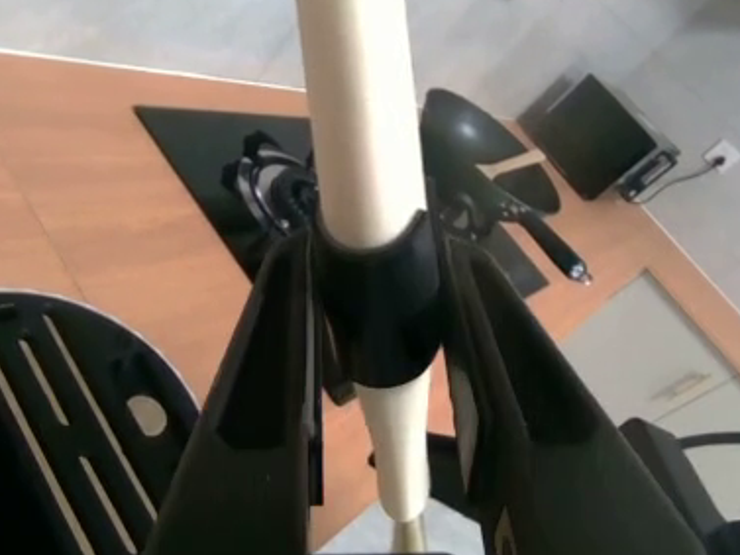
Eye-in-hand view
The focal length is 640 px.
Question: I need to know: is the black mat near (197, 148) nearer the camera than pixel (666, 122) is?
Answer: Yes

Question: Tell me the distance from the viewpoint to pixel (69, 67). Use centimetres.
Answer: From where the picture was taken, pixel (69, 67) is about 70.7 centimetres away.

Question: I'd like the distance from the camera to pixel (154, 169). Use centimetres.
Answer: Along the camera's viewing axis, pixel (154, 169) is 69.4 centimetres out.

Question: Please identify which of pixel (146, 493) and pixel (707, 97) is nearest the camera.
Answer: Of the two, pixel (146, 493) and pixel (707, 97), the one nearest the camera is pixel (146, 493).

